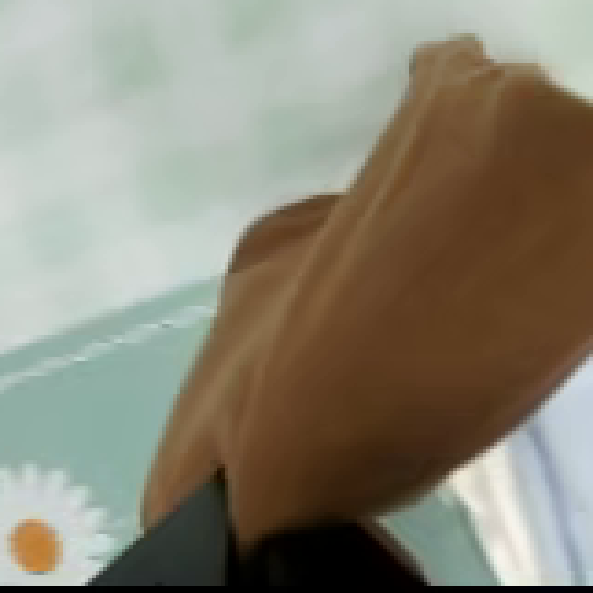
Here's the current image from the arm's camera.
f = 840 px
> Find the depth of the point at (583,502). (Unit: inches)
Around 19.8 inches.
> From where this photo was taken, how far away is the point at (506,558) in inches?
Around 20.3 inches.
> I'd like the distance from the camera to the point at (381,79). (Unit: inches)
Around 19.0 inches.
